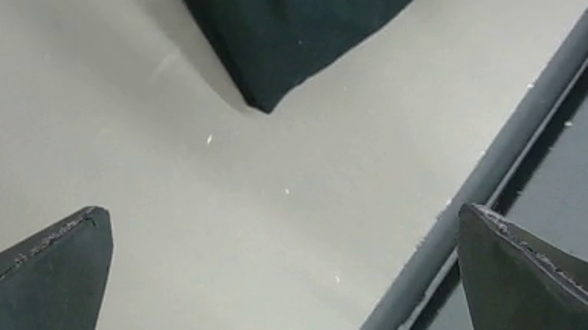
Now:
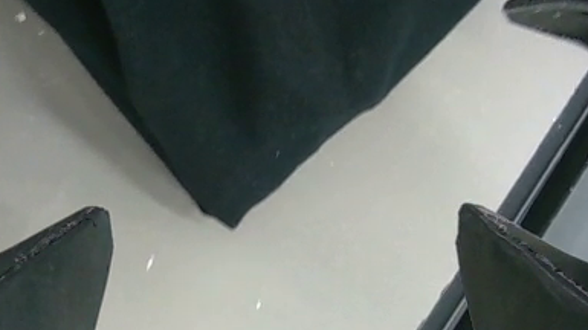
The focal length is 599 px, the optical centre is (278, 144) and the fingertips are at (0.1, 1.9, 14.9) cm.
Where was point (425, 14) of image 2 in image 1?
out of view
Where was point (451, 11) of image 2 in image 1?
out of view
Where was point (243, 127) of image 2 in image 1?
[278, 16]
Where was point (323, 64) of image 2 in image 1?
out of view
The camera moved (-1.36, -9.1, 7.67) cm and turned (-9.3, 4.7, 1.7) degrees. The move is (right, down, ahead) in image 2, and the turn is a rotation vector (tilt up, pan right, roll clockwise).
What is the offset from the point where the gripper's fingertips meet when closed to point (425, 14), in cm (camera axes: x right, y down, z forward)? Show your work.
In image 1: out of view, so can't triangulate
Depth by eye ≈ 19.3 cm
Right of the camera = (x − centre x) × depth ÷ focal length = (425 − 278) × 19.3 ÷ 599 = 4.7 cm
Down from the camera = (y − centre y) × depth ÷ focal length = (14 − 144) × 19.3 ÷ 599 = -4.2 cm
Offset = (right, down, depth) − fingertips = (4.7, -4.2, 19.3) − (0.1, 1.9, 14.9) = (4.6, -6.1, 4.4) cm
Would closing now pinch that exact spot? no
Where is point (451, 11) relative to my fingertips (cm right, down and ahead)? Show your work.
In image 1: out of view, so can't triangulate
Depth by eye ≈ 19.9 cm
Right of the camera = (x − centre x) × depth ÷ focal length = (451 − 278) × 19.9 ÷ 599 = 5.7 cm
Down from the camera = (y − centre y) × depth ÷ focal length = (11 − 144) × 19.9 ÷ 599 = -4.4 cm
Offset = (right, down, depth) − fingertips = (5.7, -4.4, 19.9) − (0.1, 1.9, 14.9) = (5.6, -6.3, 5.0) cm
Would closing now pinch that exact spot? no
